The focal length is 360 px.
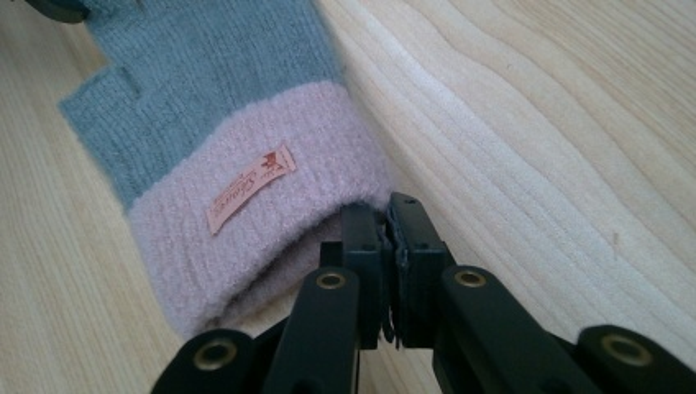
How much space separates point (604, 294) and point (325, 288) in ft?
0.352

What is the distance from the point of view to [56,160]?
6.34 inches

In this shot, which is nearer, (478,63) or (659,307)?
(659,307)

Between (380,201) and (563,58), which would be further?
(563,58)

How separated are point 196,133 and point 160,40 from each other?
0.056 m

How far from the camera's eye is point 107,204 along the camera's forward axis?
0.497 ft

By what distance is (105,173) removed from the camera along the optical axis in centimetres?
14.6

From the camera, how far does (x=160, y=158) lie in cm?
12.8

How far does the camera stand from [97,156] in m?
0.143

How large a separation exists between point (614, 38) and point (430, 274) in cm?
13.8

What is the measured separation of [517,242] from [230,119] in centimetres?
11.6

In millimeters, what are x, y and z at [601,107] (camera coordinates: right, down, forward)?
(98, -34, 136)

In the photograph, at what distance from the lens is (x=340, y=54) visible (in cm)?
15.6

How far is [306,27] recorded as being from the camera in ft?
0.489

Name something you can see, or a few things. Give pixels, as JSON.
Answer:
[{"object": "label", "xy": [250, 189]}]

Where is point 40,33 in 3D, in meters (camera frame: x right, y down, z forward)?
(-0.158, -0.084, 0.182)

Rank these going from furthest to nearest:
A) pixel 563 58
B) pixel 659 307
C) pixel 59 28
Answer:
1. pixel 59 28
2. pixel 563 58
3. pixel 659 307

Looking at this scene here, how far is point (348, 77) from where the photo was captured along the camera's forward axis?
152 mm
